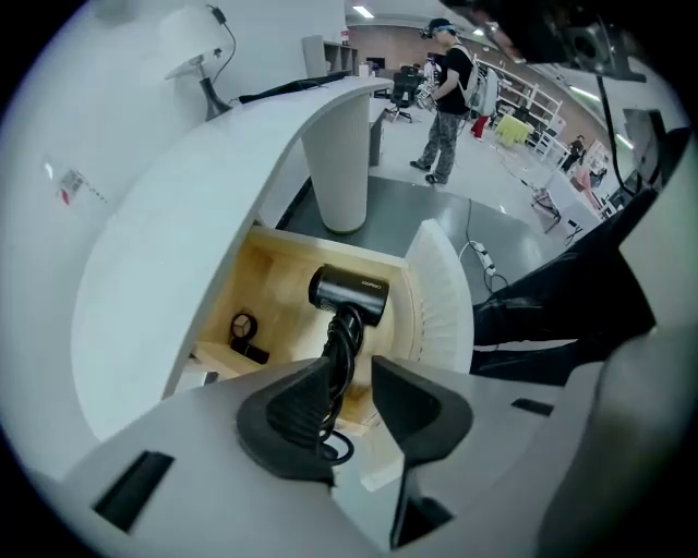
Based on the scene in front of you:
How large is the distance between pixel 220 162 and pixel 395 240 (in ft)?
3.019

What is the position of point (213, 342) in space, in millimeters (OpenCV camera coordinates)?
(-236, 111, 229)

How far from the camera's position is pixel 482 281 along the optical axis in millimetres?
792

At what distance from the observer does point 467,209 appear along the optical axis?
1.006 meters

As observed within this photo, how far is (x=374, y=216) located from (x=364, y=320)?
92.4 cm

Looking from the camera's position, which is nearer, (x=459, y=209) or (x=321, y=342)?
(x=321, y=342)

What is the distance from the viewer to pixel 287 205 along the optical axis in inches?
40.07

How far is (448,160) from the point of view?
3.569ft

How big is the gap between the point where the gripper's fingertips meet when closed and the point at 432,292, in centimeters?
10.3

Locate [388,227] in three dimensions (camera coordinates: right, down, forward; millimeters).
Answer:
(249, -326, 980)

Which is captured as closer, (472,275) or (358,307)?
(358,307)

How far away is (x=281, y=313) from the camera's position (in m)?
0.299

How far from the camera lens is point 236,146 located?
0.134 meters

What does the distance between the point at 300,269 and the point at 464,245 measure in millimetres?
1009

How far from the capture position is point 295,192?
1035 millimetres

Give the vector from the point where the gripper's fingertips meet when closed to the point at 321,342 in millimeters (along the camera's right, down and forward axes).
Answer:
(-57, 60, 170)

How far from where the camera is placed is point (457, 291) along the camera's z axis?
12.6 centimetres

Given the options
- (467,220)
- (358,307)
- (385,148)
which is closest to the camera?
(358,307)

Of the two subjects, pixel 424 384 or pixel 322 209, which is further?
pixel 322 209

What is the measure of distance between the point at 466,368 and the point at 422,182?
68.98 inches

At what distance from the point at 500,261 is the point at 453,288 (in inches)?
44.44

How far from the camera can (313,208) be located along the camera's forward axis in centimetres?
105.7

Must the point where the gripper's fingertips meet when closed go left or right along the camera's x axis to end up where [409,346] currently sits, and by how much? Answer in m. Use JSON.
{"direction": "right", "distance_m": 0.066}

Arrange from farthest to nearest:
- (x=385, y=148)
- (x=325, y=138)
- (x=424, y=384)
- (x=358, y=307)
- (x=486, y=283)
(x=385, y=148)
(x=486, y=283)
(x=325, y=138)
(x=358, y=307)
(x=424, y=384)

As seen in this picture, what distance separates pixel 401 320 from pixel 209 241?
236 millimetres

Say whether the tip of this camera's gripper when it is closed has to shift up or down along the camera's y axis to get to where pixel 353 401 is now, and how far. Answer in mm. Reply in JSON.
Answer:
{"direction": "down", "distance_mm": 142}

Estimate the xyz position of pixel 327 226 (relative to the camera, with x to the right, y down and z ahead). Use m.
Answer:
(-0.122, -0.312, 0.929)
